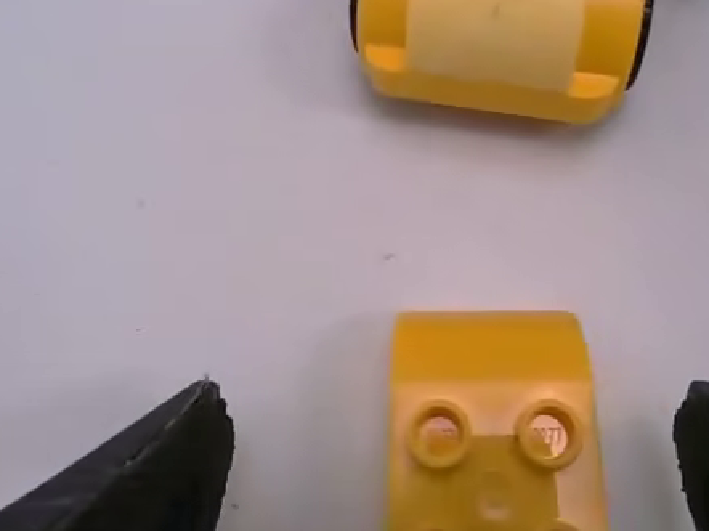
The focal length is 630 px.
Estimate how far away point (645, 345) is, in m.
0.121
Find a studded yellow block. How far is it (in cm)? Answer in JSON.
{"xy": [493, 440], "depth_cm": 9.1}
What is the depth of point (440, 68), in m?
0.123
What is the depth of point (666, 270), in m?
0.128
